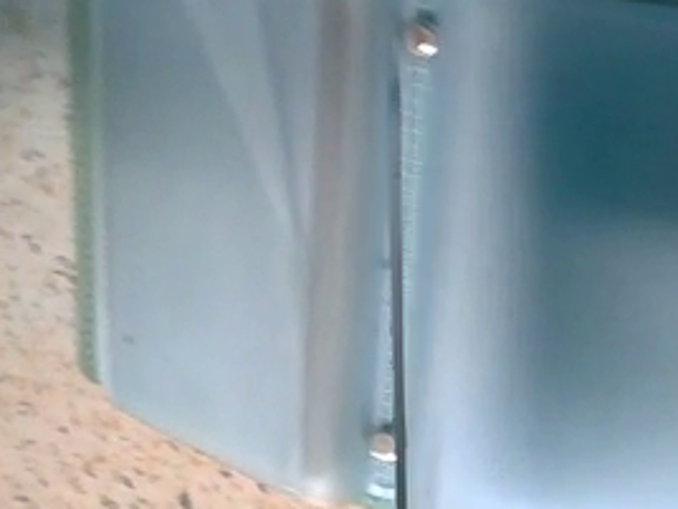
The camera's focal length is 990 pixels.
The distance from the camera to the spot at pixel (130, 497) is 23.5 cm.
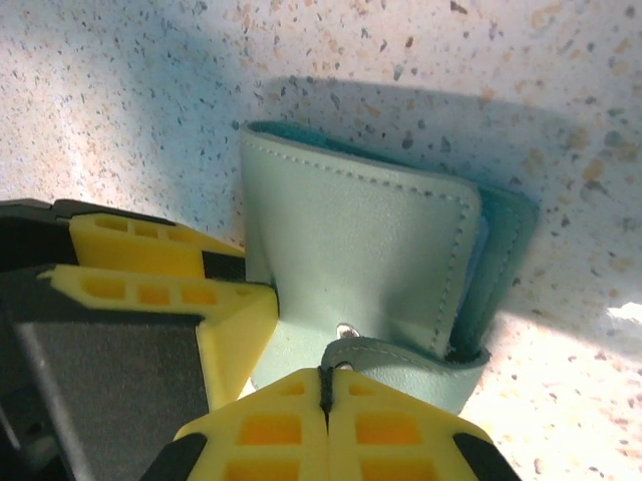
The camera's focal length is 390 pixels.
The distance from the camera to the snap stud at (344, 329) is 11.2 cm.
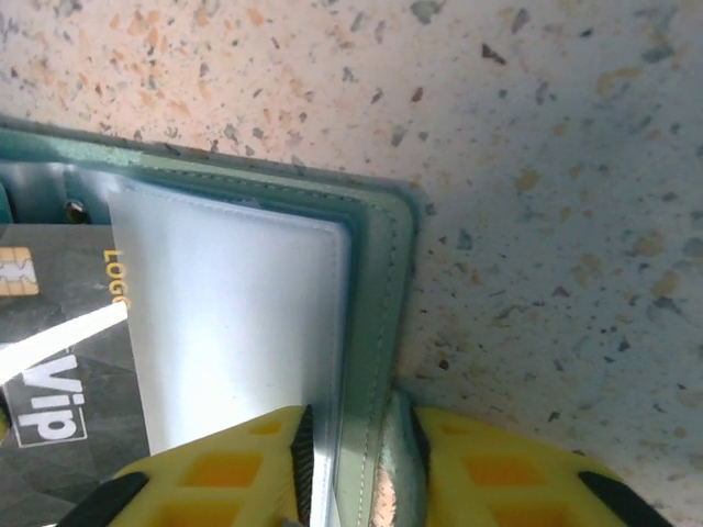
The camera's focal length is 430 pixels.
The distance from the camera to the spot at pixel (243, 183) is 8.5 cm.
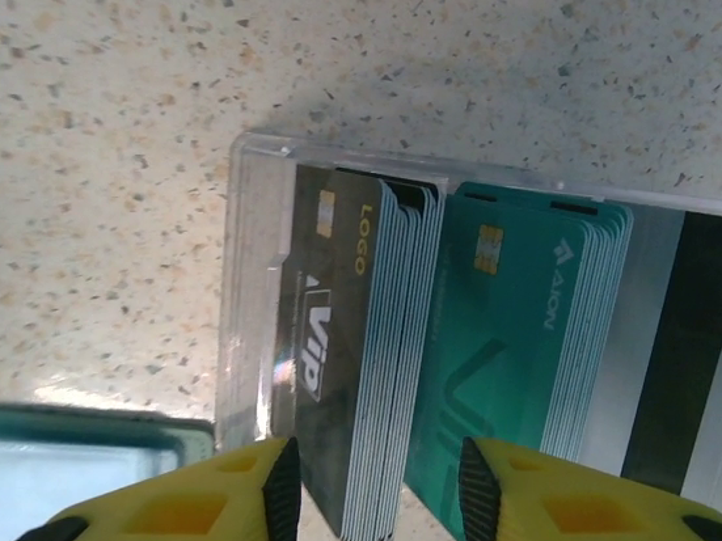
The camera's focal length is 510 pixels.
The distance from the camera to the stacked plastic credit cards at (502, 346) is 11.5 cm.
